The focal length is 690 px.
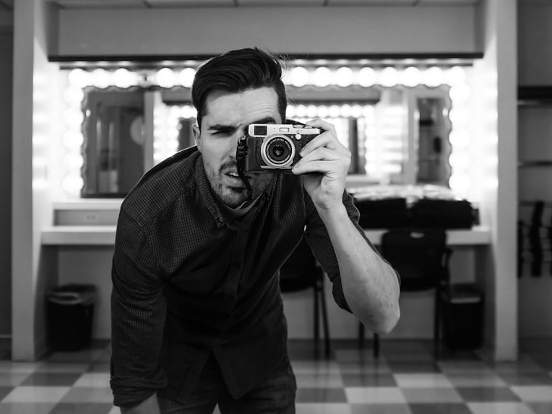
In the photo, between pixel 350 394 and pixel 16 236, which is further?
pixel 16 236

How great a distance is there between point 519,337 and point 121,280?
3.76m

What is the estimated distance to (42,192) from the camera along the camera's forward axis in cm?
415

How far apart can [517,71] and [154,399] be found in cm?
383

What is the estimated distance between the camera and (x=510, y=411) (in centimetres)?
305

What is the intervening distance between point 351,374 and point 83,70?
8.34 feet

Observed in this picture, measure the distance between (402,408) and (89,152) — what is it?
105 inches

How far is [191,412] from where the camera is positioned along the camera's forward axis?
1517mm

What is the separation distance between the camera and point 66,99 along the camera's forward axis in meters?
4.52

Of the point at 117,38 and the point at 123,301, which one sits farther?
the point at 117,38

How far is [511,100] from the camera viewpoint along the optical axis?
3.89 metres

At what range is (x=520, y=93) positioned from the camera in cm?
411

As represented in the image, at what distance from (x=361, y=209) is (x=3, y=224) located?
2.31m

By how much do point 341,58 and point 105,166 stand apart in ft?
5.62

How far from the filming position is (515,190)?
3.93 metres

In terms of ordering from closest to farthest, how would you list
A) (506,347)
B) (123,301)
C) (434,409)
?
(123,301) → (434,409) → (506,347)

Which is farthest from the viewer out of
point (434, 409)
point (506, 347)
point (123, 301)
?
point (506, 347)

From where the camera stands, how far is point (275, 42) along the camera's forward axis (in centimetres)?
441

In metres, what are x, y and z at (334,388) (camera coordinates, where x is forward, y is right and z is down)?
(3.43, 0.29, 0.90)

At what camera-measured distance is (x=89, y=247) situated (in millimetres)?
4512

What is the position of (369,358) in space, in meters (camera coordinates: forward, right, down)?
(4.00, 0.54, 0.88)

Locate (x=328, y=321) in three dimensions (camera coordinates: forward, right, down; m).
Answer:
(4.47, 0.34, 0.74)

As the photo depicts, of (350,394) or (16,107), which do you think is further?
(16,107)
